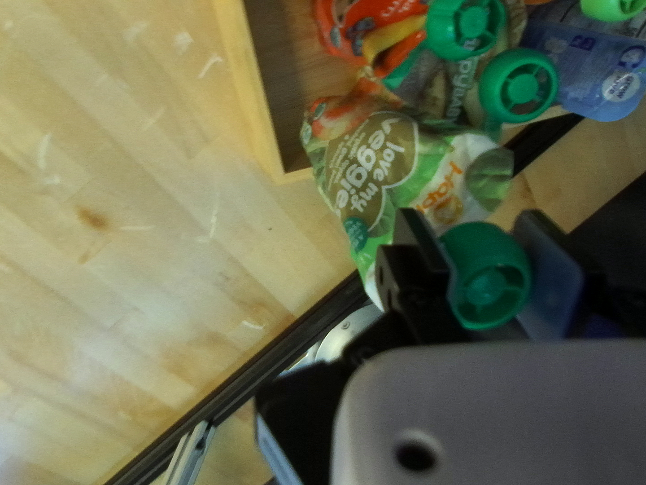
Tell me how far into the scene the baby food pouch near (373, 170) sits, measured from the camera. (Unit: cm)
roughly 20 centimeters
Less than 70 centimeters from the camera: is that where the spot at pixel (540, 35) is? Reply YES or NO.
YES
distance camera the spot at pixel (312, 121)
(Unit: cm)
roughly 27 centimeters
